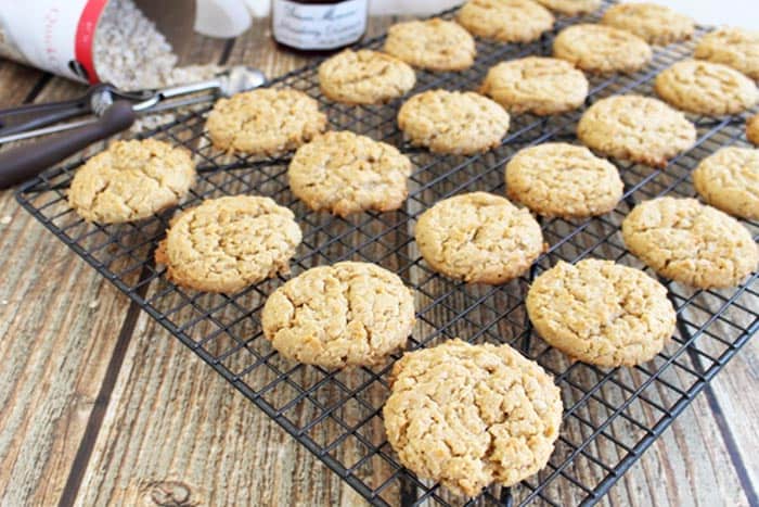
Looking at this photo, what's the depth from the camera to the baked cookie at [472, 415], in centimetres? around 38.0 centimeters
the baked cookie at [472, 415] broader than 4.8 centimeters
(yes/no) yes
